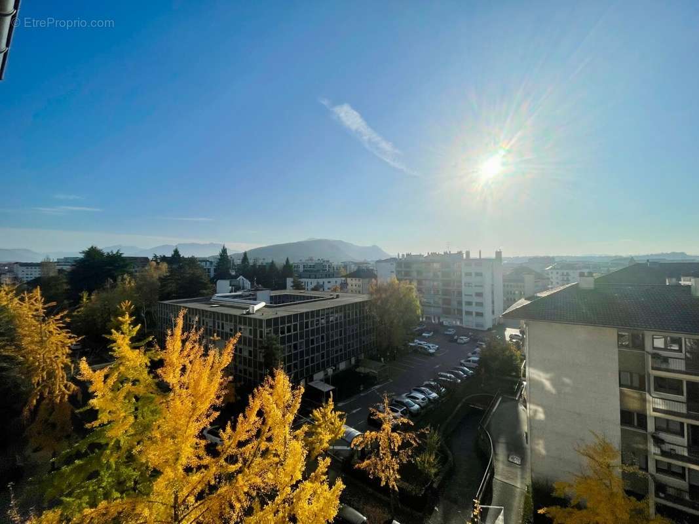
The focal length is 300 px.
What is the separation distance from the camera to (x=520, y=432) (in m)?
19.5

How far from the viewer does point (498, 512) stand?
45.0 ft

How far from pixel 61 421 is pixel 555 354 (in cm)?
2474

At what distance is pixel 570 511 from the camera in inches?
418

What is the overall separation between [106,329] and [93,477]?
2685 centimetres

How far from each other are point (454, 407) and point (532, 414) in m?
9.91

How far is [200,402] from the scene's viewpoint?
6434 mm

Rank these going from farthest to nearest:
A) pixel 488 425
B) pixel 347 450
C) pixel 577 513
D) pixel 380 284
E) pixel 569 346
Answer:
1. pixel 380 284
2. pixel 488 425
3. pixel 347 450
4. pixel 569 346
5. pixel 577 513

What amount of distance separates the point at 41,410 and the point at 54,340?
3.49 meters

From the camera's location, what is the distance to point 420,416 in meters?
21.5

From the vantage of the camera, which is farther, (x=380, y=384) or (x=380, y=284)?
(x=380, y=284)

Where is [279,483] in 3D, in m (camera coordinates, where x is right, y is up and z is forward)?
(-1.58, -4.99, 6.70)

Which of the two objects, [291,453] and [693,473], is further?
[693,473]

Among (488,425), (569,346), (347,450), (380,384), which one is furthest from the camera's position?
(380,384)

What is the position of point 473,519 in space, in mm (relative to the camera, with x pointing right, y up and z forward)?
(5113, -10563, 12203)

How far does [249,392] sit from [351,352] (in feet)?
36.7

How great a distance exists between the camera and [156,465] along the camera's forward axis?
20.1ft

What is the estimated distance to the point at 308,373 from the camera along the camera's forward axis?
25781 mm

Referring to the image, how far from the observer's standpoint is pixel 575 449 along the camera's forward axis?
12.9m

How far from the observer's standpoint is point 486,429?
775 inches

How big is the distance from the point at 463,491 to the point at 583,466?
5.54m

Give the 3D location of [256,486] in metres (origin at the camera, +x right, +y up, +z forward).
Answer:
(-2.27, -5.50, 7.26)
